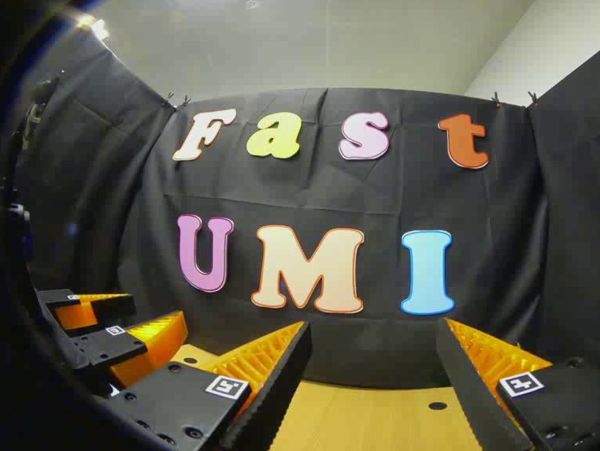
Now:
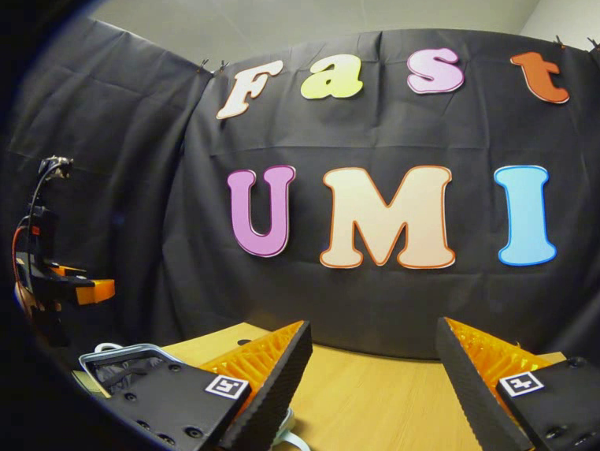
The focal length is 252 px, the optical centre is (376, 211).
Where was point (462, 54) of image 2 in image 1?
[393, 119]
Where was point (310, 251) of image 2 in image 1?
[244, 291]
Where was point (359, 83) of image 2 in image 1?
[296, 146]
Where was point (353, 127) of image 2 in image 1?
[286, 187]
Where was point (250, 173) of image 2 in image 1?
[197, 219]
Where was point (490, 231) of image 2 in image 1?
[395, 285]
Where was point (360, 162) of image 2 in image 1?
[288, 221]
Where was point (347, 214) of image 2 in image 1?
[274, 265]
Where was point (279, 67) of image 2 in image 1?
[232, 116]
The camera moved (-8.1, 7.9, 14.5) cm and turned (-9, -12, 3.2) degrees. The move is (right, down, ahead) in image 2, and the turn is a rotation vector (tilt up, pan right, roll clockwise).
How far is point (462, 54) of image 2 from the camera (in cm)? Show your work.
Same point in image 1: (393, 119)
Lens distortion: too large to triangulate
Depth: about 74.3 cm
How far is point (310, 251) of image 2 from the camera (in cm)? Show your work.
Same point in image 1: (244, 291)
Lens distortion: too large to triangulate
Depth: about 74.3 cm
